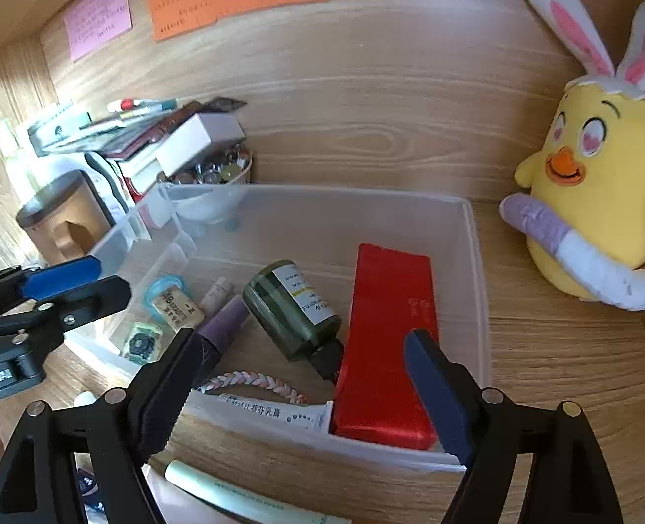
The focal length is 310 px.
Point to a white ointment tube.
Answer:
(268,409)

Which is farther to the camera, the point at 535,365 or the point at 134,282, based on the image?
the point at 134,282

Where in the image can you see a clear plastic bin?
[476, 273]

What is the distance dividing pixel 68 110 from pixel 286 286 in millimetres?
466

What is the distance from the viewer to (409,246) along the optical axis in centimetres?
21.8

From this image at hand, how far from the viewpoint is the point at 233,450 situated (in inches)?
6.02

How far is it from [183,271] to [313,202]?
14.6cm

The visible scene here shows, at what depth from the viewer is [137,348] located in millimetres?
190

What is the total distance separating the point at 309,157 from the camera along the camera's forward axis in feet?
1.06

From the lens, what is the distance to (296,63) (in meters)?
0.25

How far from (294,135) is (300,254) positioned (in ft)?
0.46

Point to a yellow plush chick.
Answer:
(604,194)

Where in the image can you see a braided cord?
(253, 380)

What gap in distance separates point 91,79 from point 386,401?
1.696 feet

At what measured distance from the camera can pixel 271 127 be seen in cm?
30.8

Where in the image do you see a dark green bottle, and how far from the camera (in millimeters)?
(293, 308), 169 millimeters

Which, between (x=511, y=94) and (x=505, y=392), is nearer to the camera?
(x=505, y=392)

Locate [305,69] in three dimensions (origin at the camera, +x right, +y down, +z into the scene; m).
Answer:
(-0.014, -0.188, 0.256)

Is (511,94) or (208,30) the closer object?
(511,94)

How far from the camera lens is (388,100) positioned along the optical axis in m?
0.26

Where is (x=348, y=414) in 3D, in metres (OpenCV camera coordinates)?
(0.013, 0.073, 0.133)

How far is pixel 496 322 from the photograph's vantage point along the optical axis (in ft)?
0.65

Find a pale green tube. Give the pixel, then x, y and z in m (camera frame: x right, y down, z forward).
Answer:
(258, 503), at (-0.030, 0.125, 0.118)
